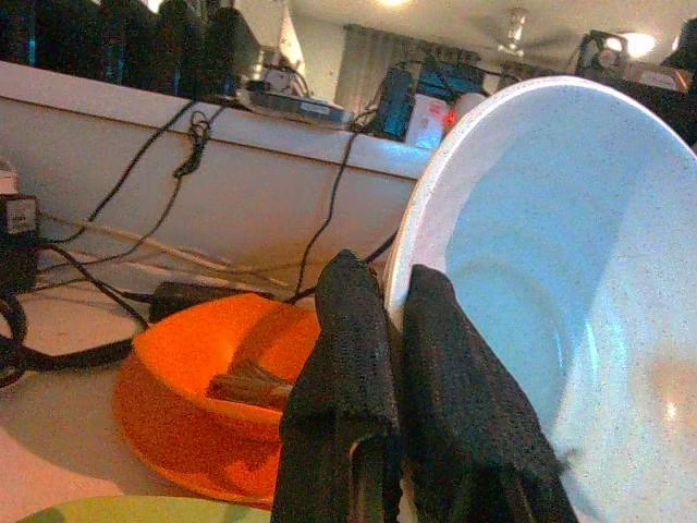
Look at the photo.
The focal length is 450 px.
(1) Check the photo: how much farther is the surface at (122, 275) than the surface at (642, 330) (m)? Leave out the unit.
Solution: 0.356
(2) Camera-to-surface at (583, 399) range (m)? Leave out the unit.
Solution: 0.165
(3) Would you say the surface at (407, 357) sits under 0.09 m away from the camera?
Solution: yes
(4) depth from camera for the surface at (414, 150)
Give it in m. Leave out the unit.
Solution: 0.496
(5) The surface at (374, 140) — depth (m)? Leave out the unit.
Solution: 0.492
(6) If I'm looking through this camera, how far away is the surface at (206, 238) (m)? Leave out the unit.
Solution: 0.524
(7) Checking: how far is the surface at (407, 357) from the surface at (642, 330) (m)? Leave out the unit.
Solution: 0.137
